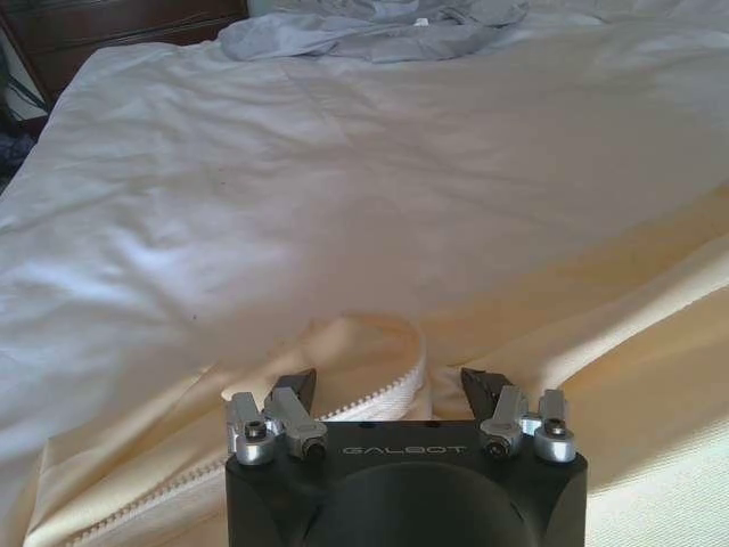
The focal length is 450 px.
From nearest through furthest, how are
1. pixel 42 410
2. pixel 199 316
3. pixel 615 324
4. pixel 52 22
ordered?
pixel 615 324
pixel 42 410
pixel 199 316
pixel 52 22

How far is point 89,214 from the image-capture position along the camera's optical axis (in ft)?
1.44

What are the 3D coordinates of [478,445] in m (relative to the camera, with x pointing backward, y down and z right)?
(-0.137, 0.050, 0.034)

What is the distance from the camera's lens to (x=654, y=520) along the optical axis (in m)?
0.19

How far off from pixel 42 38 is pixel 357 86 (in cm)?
232.3

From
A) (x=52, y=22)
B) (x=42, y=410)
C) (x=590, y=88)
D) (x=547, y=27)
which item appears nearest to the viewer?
(x=42, y=410)

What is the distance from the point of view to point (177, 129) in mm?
640

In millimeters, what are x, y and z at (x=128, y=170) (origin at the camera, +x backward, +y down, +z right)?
(-532, -131, -284)

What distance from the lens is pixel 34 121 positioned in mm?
2654

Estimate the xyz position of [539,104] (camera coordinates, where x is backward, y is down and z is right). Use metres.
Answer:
(-0.548, -0.215, 0.212)

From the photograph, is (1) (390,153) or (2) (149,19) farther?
(2) (149,19)

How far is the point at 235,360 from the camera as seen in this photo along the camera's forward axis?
0.30m

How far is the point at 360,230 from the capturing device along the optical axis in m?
0.37

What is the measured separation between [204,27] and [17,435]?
2682mm

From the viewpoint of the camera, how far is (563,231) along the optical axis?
1.204 ft

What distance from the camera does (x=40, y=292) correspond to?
1.161 feet

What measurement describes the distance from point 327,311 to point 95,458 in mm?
159

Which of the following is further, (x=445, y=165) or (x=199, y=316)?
(x=445, y=165)

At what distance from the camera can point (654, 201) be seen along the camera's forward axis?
38.9 centimetres

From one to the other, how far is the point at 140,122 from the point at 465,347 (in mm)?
643

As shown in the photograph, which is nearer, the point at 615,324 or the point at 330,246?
the point at 615,324

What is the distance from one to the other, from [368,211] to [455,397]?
190 mm

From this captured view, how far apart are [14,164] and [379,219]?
2.71m
